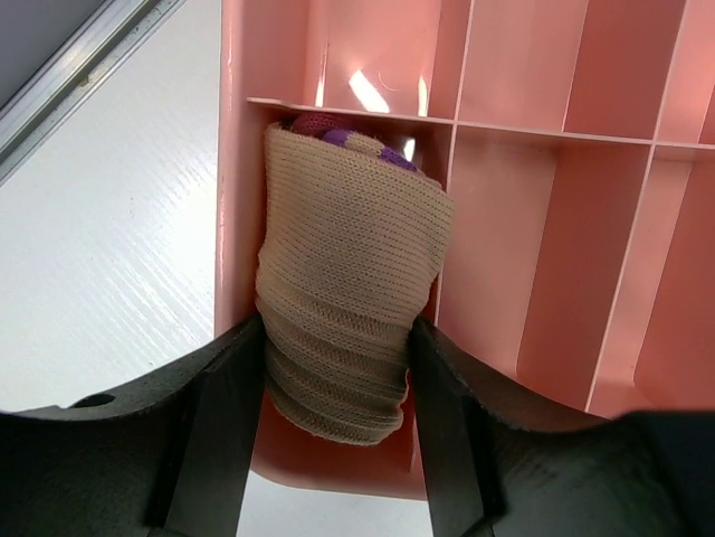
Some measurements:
Operator: If the camera pans left, does the pink tray near (536, 280) leave the frame earlier or later than whatever is at the centre right now?
Robot: Earlier
Operator: What sign is the pink tray near (536, 280)'s horizontal offset from centre if leftward counts as positive, negative or positive?
Robot: Negative
